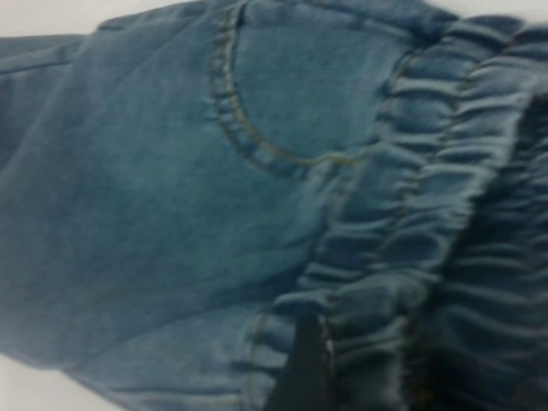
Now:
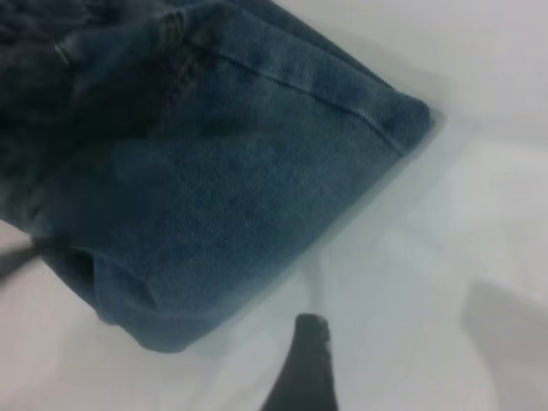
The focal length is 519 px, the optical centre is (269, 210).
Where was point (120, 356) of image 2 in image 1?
out of view
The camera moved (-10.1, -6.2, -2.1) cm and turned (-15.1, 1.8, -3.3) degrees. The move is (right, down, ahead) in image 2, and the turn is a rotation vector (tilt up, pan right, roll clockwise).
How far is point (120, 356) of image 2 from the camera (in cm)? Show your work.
Same point in image 1: out of view, so can't triangulate
Depth ≈ 36.0 cm
